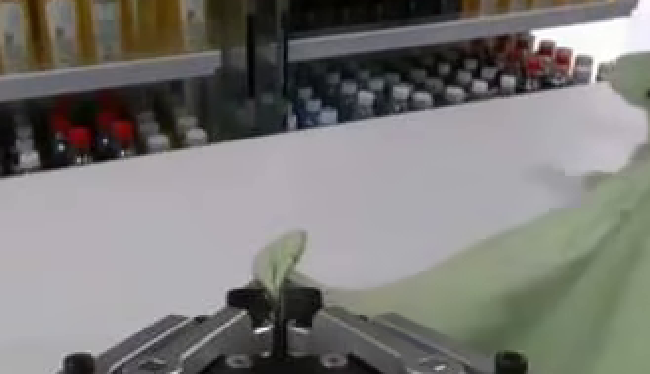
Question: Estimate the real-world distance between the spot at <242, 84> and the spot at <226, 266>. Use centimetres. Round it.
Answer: The actual distance between the spot at <242, 84> and the spot at <226, 266> is close to 67cm.

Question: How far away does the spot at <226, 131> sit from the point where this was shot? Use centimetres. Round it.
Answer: The spot at <226, 131> has a depth from the camera of 114cm.

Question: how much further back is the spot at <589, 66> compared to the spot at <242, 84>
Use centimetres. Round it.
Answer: Relative to the camera, the spot at <589, 66> is deeper than the spot at <242, 84> by 52cm.

